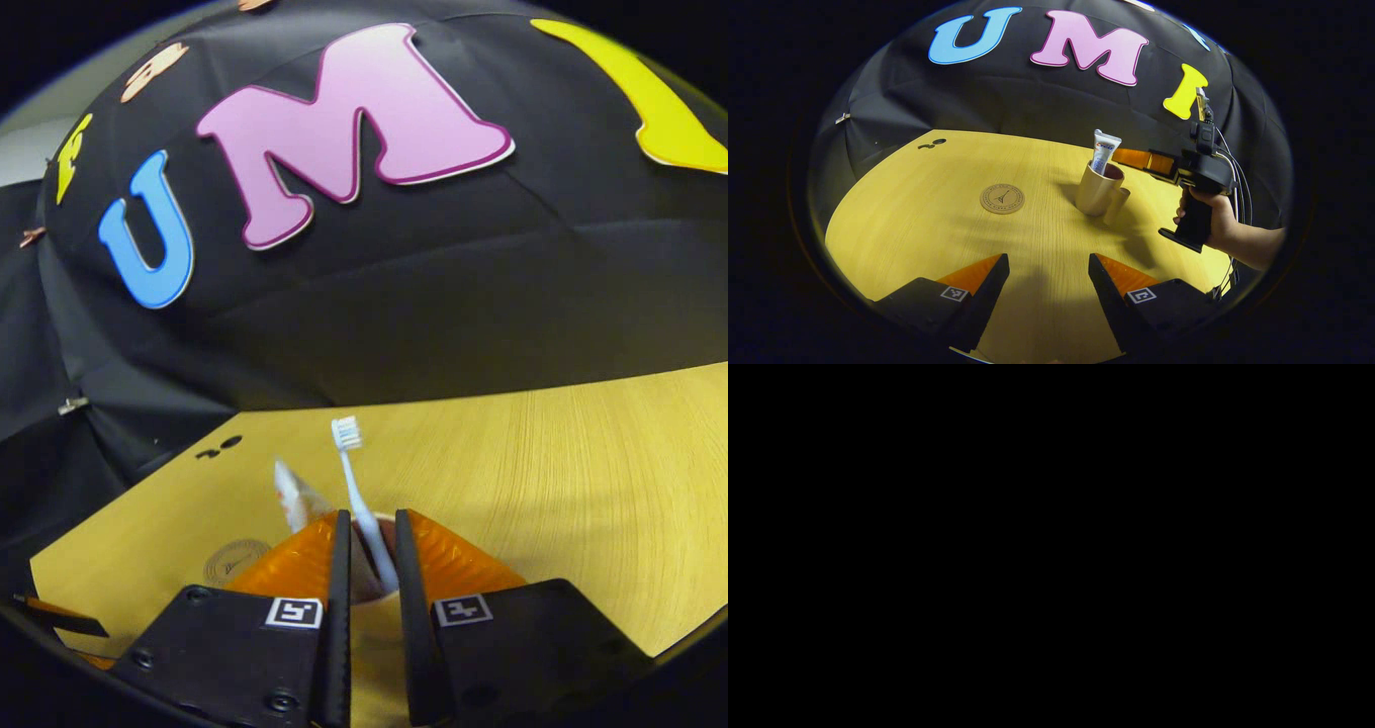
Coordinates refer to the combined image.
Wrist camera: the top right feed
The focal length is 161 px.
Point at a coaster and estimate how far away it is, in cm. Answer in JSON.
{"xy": [1002, 199], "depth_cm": 31.7}
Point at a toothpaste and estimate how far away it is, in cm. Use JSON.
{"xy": [1103, 152], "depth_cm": 27.5}
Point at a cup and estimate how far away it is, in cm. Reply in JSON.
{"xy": [1099, 190], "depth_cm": 28.3}
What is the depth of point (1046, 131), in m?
0.565
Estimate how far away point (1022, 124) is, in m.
0.545
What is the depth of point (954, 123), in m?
0.521
